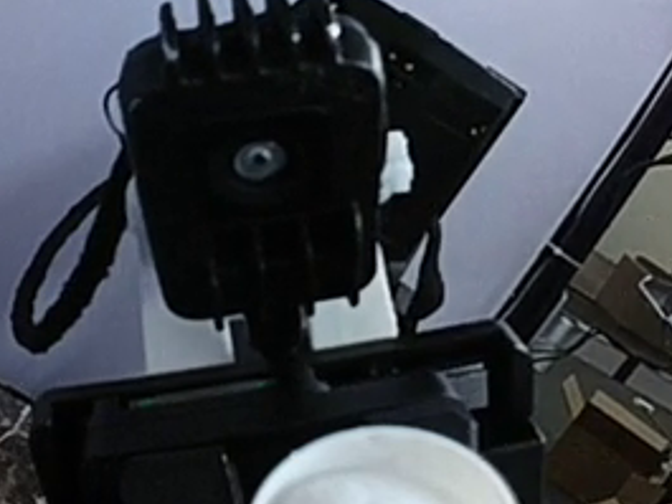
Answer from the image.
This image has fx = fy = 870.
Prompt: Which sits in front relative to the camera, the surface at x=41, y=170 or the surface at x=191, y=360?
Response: the surface at x=191, y=360

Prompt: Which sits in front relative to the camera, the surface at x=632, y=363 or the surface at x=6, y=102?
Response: the surface at x=6, y=102

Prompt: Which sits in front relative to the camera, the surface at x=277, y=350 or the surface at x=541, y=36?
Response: the surface at x=277, y=350

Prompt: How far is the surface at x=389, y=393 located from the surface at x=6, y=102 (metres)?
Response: 0.650 metres

